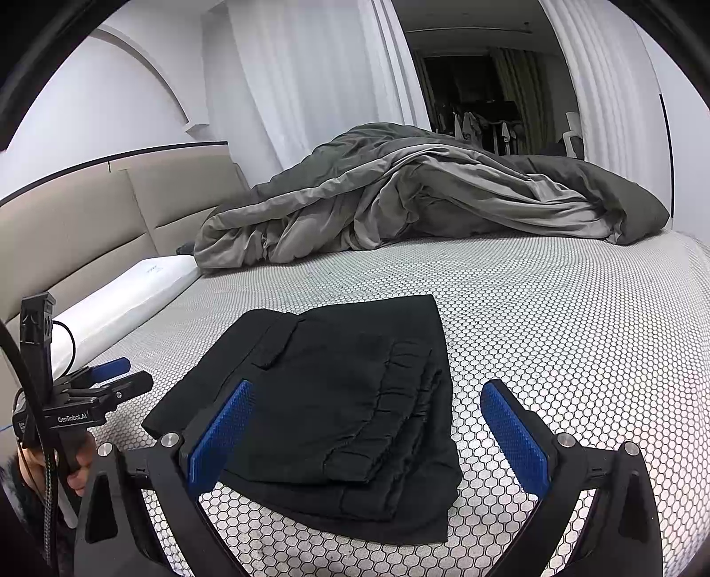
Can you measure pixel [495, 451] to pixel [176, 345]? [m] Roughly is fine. 0.57 m
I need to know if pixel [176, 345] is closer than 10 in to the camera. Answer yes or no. no
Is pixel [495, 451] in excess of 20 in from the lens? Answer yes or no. no
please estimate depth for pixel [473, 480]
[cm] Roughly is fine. 16 cm
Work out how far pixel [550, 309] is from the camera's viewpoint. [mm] 314 mm
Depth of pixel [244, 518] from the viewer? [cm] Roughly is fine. 15 cm
